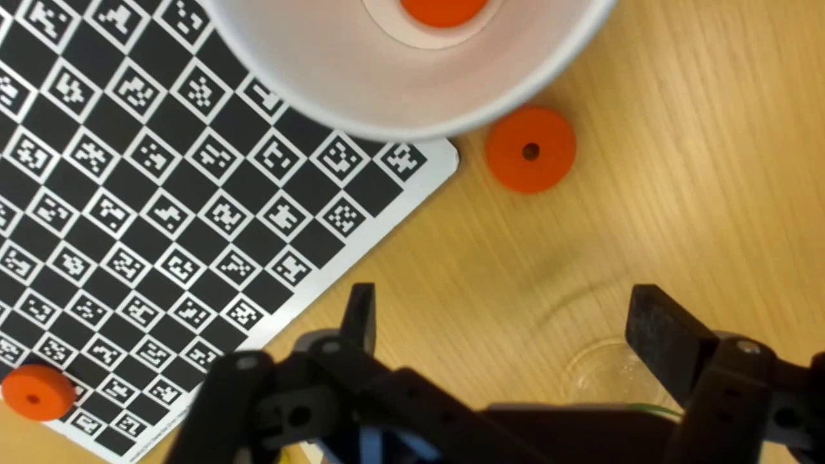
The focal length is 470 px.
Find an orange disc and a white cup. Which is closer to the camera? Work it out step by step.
Orange disc: pixel (515, 154), depth ~ 19.8 cm
White cup: pixel (412, 96), depth ~ 11.8 cm
Comparison: 11.8 < 19.8
Closer: white cup
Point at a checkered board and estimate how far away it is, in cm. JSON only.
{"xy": [194, 212], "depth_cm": 22.3}
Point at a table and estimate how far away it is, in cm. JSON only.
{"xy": [728, 168], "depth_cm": 20.0}
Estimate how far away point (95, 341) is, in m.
0.260
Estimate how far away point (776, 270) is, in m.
0.215
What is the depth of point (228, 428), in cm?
8.7
